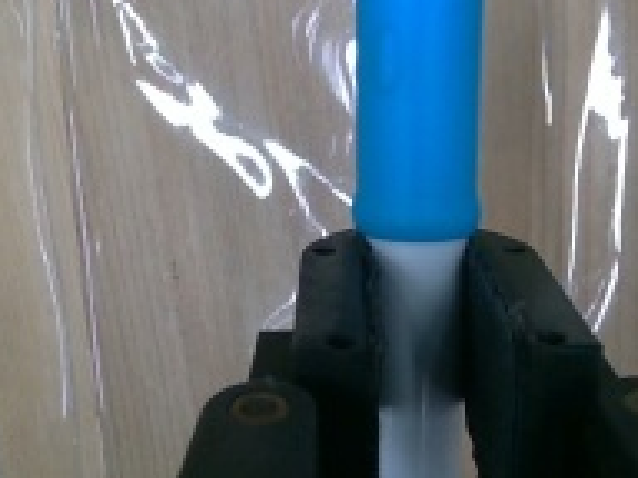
Which is at less depth: pixel (94, 97) or pixel (543, 343)?
Pixel (543, 343).
If you stretched a string from pixel (107, 383) straight to pixel (343, 190), how long would it be?
About 7.2 centimeters.
camera distance: pixel (111, 473) less than pixel (343, 190)? Answer yes or no.
No.
Depth of pixel (111, 11) from the viewer?
About 14.7 centimeters.
Distance, pixel (543, 343) to pixel (111, 473)?
About 12.9 centimeters.
how far is pixel (111, 11) from pixel (94, 97) in real life
About 1.8 centimeters.
What's the camera depth reading for pixel (98, 121)?
About 15.3 centimeters.
How far away does pixel (107, 383) sit from the point where this was shot?
About 16.7 centimeters.
